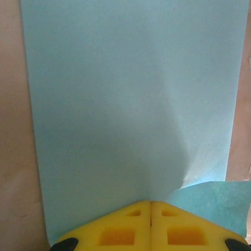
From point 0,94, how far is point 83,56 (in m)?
0.023

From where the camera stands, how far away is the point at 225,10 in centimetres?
10.1

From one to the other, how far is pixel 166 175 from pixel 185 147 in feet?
0.050

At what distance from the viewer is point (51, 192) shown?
68 millimetres

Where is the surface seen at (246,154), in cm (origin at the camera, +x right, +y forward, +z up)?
(7.8, 14.5, -1.9)

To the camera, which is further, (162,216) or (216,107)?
(216,107)

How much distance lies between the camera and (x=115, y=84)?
0.074 meters

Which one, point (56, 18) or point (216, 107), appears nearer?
point (56, 18)

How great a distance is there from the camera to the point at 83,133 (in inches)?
2.79

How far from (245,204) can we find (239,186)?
10 mm

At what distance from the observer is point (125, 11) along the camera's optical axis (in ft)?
0.233

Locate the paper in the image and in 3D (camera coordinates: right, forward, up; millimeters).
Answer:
(135, 88), at (3, 79, 12)

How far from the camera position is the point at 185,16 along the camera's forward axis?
0.285ft

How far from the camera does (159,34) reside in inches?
3.19

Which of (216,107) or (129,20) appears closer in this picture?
(129,20)

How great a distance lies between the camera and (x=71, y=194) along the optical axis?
0.238ft

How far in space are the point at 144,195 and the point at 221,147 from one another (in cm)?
5.6

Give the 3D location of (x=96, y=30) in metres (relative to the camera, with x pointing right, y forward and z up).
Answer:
(-0.008, 0.067, 0.026)
